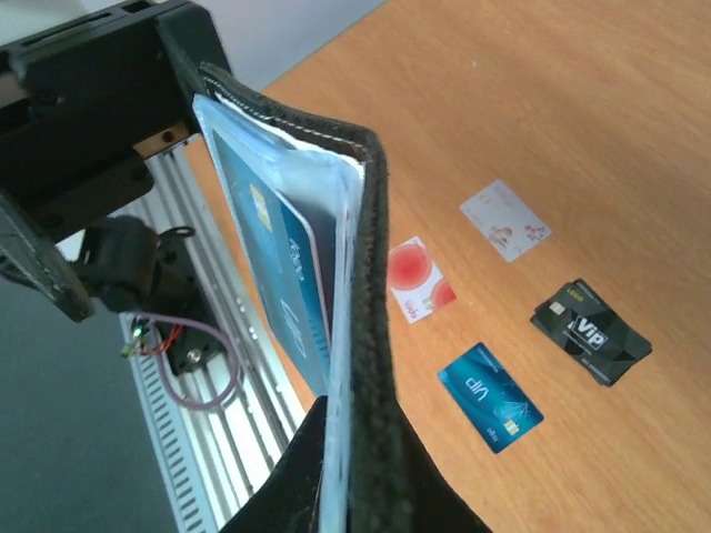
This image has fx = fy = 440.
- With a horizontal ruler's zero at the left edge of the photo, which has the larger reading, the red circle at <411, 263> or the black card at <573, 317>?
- the black card
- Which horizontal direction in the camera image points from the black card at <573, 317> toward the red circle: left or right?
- left
